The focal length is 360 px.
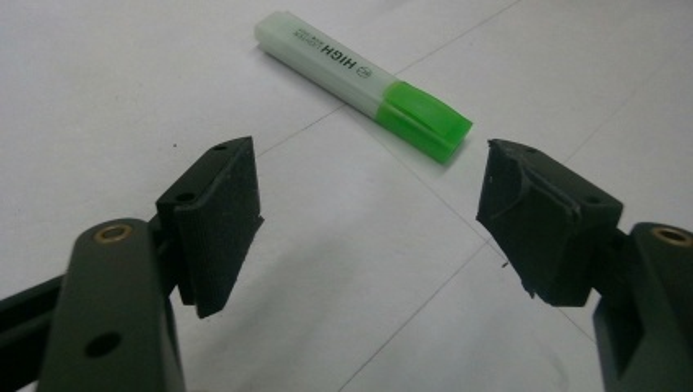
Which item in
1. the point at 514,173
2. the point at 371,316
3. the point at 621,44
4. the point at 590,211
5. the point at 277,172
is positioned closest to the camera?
the point at 590,211

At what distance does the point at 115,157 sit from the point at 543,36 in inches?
9.69

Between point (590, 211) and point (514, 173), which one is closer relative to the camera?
point (590, 211)

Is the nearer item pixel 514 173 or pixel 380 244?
pixel 514 173

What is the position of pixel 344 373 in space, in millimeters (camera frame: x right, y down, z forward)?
(-1, 59, 118)

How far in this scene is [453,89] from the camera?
189mm

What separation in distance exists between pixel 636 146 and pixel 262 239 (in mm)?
192

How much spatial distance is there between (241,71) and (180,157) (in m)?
0.058

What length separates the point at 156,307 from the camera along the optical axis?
0.057 m

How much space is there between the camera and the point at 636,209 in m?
0.161

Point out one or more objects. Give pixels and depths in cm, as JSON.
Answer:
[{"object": "highlighter", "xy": [365, 82], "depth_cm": 16.7}]

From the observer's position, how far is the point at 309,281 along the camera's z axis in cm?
13.2

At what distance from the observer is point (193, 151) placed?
0.155 m

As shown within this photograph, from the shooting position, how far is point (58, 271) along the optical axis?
0.410 ft

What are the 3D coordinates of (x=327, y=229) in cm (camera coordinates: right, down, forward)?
(-0.8, 1.3, 14.3)

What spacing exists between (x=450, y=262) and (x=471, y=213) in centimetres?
2.6

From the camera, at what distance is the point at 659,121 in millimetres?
191

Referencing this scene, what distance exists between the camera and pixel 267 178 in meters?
0.152
